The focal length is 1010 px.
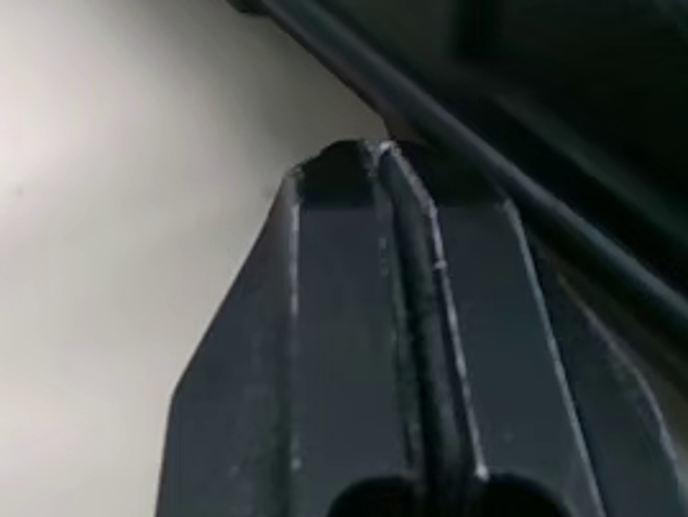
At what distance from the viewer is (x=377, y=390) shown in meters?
0.06

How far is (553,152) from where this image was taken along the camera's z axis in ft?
0.25

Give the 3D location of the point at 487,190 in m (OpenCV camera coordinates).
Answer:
(0.011, -0.005, 0.074)

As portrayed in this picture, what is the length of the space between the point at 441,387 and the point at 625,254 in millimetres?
21

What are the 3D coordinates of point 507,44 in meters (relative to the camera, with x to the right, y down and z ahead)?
(0.013, -0.017, 0.079)

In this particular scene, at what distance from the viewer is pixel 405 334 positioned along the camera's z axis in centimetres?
6.5

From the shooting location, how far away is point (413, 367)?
6.3 centimetres

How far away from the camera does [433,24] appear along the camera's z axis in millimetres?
83

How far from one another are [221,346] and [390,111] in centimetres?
3.4

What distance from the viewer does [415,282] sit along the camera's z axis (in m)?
0.07

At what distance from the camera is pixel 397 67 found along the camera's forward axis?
0.294 feet

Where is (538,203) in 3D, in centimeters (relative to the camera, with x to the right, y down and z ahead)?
(1.5, -0.4, 7.9)

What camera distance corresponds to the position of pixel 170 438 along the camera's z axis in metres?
0.06

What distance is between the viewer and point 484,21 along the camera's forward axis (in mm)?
80
